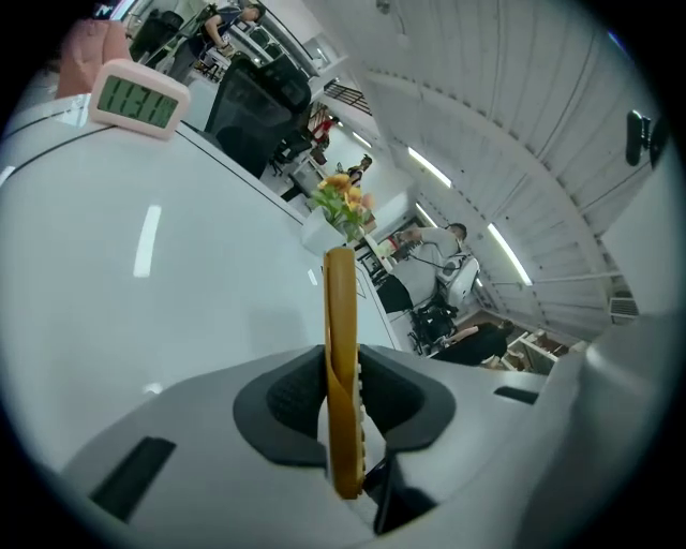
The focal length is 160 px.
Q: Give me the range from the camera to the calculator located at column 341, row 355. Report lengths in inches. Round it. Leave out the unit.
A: 4
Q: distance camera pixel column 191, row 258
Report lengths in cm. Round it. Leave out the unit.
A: 11
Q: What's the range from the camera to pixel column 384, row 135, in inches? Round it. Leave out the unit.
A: 133
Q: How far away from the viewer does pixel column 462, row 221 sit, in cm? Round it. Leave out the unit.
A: 358
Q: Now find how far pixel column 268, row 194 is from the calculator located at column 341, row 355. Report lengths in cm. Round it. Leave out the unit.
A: 34
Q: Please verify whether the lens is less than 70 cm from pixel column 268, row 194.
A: Yep.
